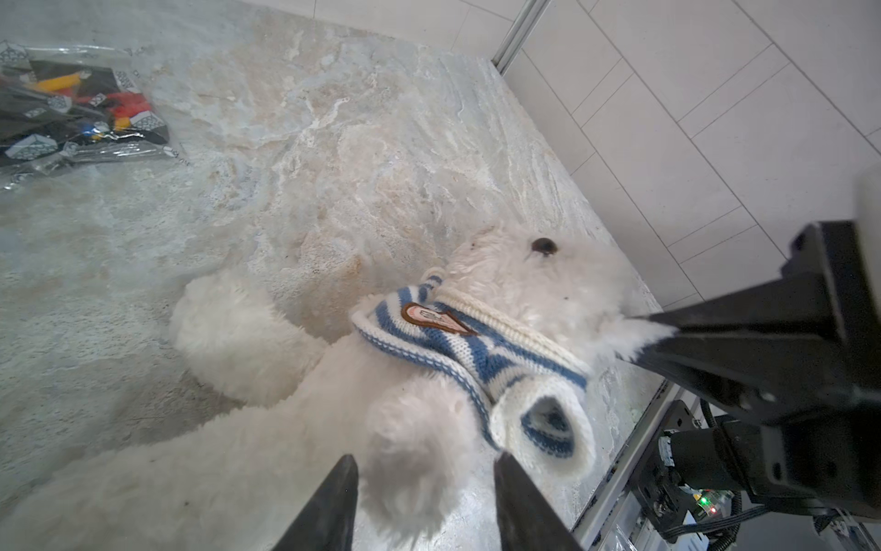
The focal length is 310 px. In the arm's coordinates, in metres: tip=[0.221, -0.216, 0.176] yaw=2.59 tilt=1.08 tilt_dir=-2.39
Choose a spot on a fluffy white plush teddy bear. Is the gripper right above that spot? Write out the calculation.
Fluffy white plush teddy bear: pixel (457, 370)
Where the gripper would land: (317, 488)
Offset right in the picture ~ 0.027 m
Offset up in the picture ~ 0.039 m
Picture right, in the arm's axes = (cos(yaw), sin(yaw)) = (cos(2.59), sin(2.59)) = (-0.852, 0.524)
Picture up, in the arm's axes = (-sin(yaw), cos(yaw)) = (-0.524, -0.852)
Move = offset right * picture right + offset up * picture up = 0.027 * (-0.852, 0.524) + 0.039 * (-0.524, -0.852) = (-0.043, -0.019) m
Target = tip + move = (0.221, -0.216) + (-0.043, -0.019) = (0.178, -0.235) m
Length of the move = sqrt((-0.043)**2 + (-0.019)**2) = 0.047 m
Lined up (within 0.02 m)? 0.047 >= 0.02, so no
